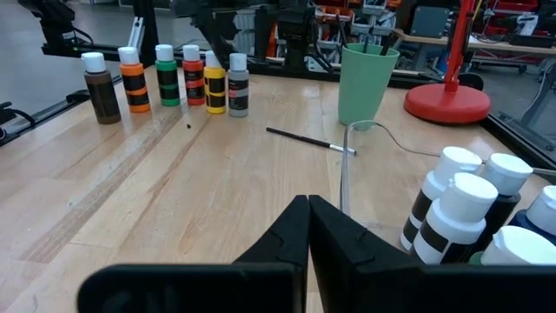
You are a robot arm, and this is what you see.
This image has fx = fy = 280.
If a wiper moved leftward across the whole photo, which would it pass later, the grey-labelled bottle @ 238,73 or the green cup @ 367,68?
the grey-labelled bottle
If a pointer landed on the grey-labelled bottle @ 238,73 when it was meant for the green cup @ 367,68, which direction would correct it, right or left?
right
